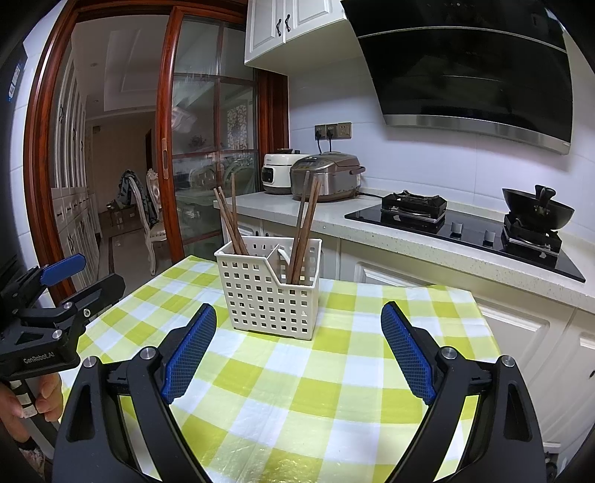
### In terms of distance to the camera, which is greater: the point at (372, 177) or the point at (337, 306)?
the point at (372, 177)

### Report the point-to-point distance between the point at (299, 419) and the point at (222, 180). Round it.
about 54 in

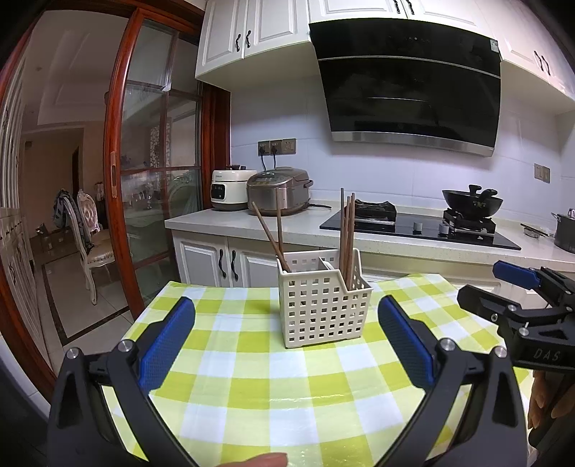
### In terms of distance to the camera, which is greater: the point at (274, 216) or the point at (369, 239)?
the point at (274, 216)

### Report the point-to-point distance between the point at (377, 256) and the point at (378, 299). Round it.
about 8 in

